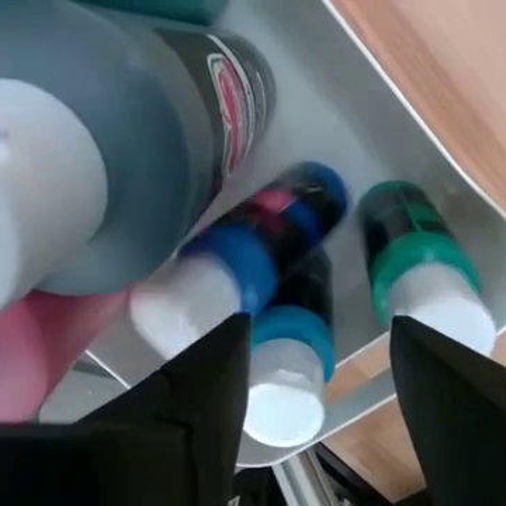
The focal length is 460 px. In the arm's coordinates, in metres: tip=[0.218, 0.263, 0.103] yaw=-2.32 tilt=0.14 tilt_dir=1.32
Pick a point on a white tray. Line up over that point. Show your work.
White tray: at (349, 125)
Spot straight below the gripper: (330, 213)
Error right in the picture ≈ 0.006 m
Error up in the picture ≈ 0.032 m
Picture right, in the arm's axes = (cos(yaw), sin(yaw)) = (cos(-2.32), sin(-2.32)) = (-0.681, -0.732)
Picture up, in the arm's axes = (-sin(yaw), cos(yaw)) = (0.732, -0.681)
Move = error right · picture right + error up · picture up = 0.006 · (-0.681, -0.732) + 0.032 · (0.732, -0.681) = (0.019, -0.026) m
New position = tip + move = (0.218, 0.263) + (0.019, -0.026) = (0.237, 0.237) m
Distance to move = √(0.019² + (-0.026)²) = 0.032 m
Lined up before moving (within 0.02 m)? 0.032 ≥ 0.02, so no
